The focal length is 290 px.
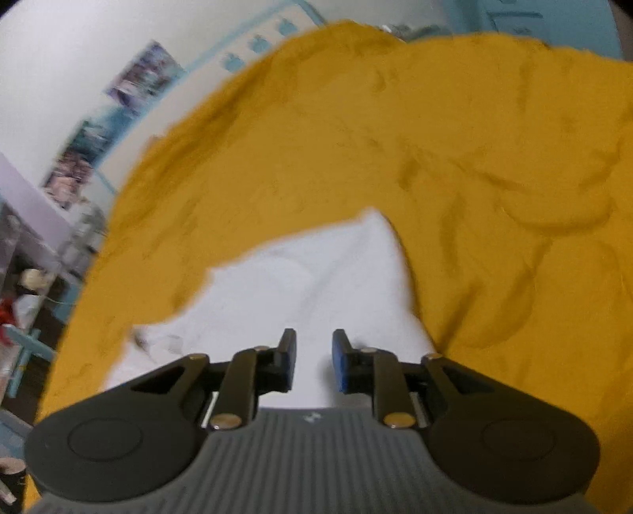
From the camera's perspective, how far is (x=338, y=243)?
0.30 meters

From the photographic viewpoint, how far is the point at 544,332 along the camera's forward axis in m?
0.13

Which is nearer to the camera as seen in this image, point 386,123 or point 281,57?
point 386,123

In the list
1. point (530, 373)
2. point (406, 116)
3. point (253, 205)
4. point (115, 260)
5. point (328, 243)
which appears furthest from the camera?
point (115, 260)

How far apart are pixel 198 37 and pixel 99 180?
3.640ft

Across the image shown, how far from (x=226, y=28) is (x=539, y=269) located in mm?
1786

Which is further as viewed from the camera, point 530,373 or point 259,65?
point 259,65

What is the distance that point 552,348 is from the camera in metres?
0.12

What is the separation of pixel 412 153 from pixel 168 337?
0.40 m

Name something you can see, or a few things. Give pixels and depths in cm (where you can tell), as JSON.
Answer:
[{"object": "white shirt", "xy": [317, 277]}, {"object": "quilt", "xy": [475, 158], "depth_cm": 24.9}]

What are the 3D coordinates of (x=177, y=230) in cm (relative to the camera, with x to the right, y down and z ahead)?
(-37.9, -10.1, 75.2)

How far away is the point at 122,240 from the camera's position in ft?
3.73

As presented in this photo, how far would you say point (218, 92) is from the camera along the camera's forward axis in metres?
1.18

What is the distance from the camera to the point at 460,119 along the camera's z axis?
30.3cm

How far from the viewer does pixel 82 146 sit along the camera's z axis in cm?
139.3

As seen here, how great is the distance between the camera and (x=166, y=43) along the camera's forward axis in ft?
3.86

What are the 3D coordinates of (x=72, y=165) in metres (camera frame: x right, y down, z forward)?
(-1.659, -0.694, 1.442)

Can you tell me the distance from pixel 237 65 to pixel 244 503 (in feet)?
5.82
